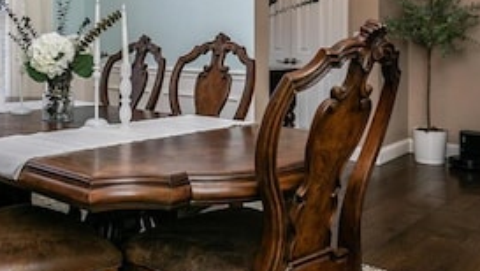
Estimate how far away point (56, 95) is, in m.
2.523
